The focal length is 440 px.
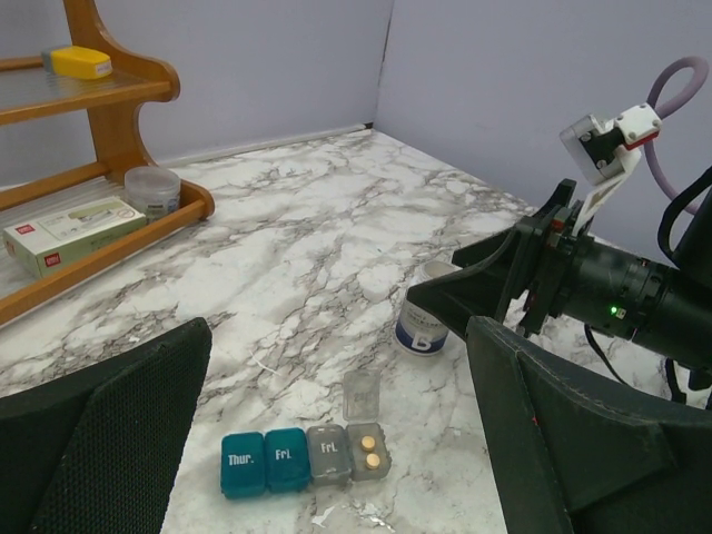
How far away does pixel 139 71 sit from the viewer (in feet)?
1.54

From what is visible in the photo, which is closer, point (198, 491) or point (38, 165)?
point (198, 491)

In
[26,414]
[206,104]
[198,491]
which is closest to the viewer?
[26,414]

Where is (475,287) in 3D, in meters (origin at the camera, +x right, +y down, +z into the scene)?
(0.082, 0.010, 0.309)

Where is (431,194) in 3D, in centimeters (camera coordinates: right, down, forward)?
(11.7, -13.0, 72.0)

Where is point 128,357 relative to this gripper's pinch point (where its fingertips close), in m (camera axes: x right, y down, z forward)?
(-0.049, 0.002, -0.044)

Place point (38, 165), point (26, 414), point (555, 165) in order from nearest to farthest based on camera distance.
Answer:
point (26, 414)
point (38, 165)
point (555, 165)

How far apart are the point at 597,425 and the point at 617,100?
0.74m

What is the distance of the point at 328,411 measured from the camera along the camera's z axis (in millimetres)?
354

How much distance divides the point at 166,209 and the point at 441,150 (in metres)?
0.58

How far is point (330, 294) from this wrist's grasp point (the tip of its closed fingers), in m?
0.33

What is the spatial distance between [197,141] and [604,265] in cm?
63.4

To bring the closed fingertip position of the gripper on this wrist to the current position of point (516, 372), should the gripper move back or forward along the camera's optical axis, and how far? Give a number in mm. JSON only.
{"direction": "back", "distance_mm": 44}

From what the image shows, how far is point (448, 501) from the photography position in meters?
0.31

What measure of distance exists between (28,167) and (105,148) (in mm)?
89

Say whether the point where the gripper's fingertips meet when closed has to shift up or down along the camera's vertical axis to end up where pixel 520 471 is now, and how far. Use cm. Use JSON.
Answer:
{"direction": "down", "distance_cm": 2.9}

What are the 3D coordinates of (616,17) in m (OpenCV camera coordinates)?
(0.372, -0.371, 0.625)

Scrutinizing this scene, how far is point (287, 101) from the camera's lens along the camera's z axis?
79.3 cm

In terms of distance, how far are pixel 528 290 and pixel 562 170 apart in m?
0.53

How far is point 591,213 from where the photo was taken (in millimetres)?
280

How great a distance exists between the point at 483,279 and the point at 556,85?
0.56 meters

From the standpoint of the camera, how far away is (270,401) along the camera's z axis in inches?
13.92

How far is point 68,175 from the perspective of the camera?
1.774ft

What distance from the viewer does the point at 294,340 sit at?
1.345 feet

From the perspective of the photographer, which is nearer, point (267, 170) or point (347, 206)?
point (347, 206)

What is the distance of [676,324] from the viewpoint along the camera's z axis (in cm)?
26.3
